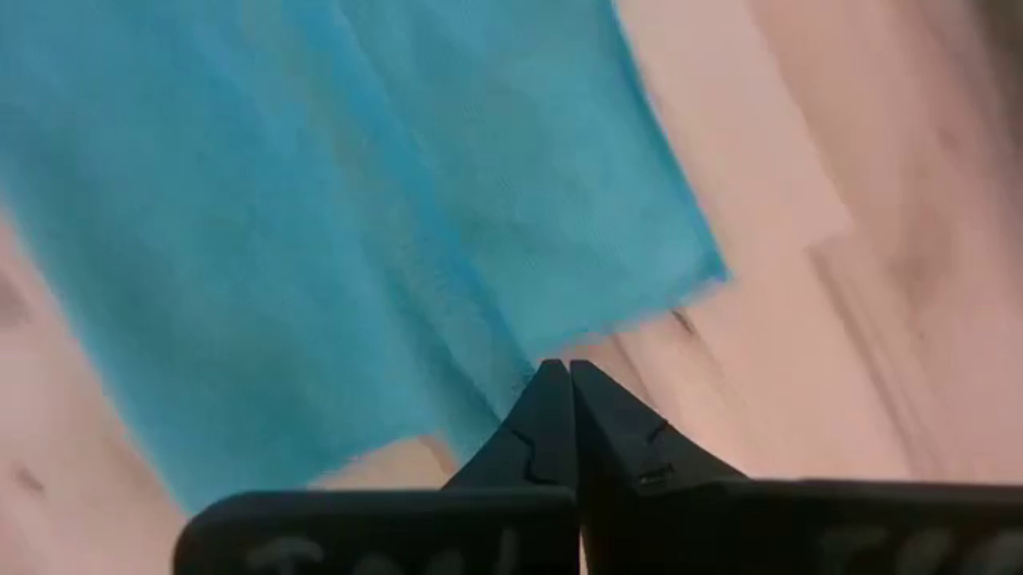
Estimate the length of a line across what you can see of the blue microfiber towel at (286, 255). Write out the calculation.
Real size ≈ 23.1 cm
Endpoints: (34, 255), (718, 255)
Apparent size = 718 − 34 = 684 px
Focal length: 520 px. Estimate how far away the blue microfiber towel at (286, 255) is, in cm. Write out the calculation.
Depth = focal length × real size ÷ apparent size = 520 × 23.1 ÷ 684 = 17.6 cm
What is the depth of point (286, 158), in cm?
17.1
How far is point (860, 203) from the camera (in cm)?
19.0
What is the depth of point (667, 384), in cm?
19.1
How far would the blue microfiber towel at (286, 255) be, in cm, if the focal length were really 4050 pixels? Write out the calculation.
Depth = focal length × real size ÷ apparent size = 4050 × 23.1 ÷ 684 = 136.8 cm
